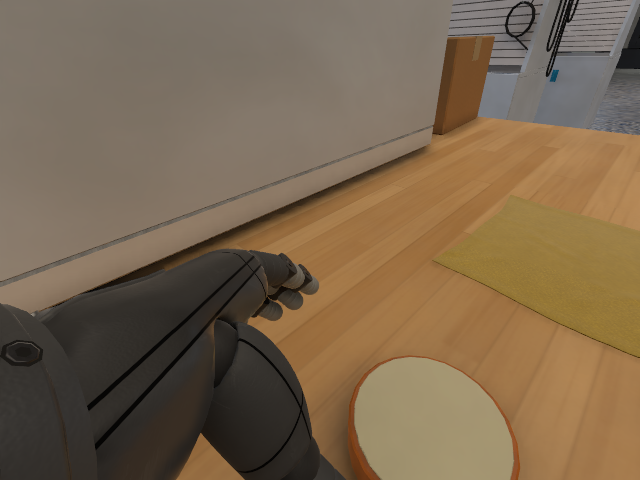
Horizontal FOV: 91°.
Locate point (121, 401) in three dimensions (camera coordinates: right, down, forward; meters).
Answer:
(-0.030, 0.025, 0.048)

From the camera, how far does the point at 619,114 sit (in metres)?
5.230

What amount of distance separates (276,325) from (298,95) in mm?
342

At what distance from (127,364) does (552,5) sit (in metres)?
3.162

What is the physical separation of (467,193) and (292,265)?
53.3 cm

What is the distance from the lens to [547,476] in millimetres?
210

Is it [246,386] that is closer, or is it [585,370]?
[246,386]

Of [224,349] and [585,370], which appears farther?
[585,370]

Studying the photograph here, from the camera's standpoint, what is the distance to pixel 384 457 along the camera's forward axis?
0.638 feet

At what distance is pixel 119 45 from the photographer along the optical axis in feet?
1.002

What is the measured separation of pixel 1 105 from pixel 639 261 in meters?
0.706

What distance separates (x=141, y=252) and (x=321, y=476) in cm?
38.8

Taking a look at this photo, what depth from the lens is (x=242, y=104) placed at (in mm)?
417

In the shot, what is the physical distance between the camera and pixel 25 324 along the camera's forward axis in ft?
0.149

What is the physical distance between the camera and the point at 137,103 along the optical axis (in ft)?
1.093

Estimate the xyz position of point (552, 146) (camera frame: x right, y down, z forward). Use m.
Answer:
(0.609, -0.245, 0.817)

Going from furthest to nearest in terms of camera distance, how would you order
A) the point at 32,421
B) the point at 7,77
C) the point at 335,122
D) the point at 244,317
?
1. the point at 335,122
2. the point at 7,77
3. the point at 244,317
4. the point at 32,421

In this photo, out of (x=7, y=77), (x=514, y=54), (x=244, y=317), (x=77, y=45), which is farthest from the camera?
(x=514, y=54)

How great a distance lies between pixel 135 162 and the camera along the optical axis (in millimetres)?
352

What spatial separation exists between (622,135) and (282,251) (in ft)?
3.451

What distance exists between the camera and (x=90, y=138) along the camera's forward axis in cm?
31.6

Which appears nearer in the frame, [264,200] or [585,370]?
[585,370]

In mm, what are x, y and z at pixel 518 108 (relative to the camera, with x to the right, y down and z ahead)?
(1569, -1040, 2468)
